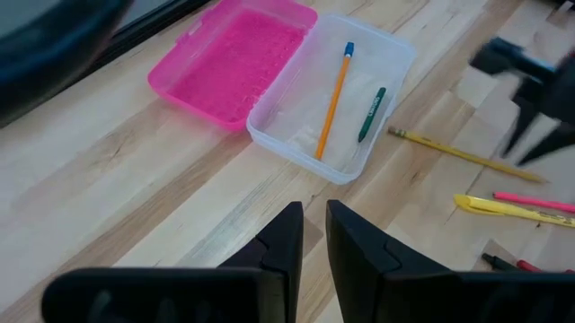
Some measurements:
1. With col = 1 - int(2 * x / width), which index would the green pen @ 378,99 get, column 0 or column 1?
Column 0
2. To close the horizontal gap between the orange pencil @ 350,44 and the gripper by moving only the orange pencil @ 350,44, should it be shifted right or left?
Left
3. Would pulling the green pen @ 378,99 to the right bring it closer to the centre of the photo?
No
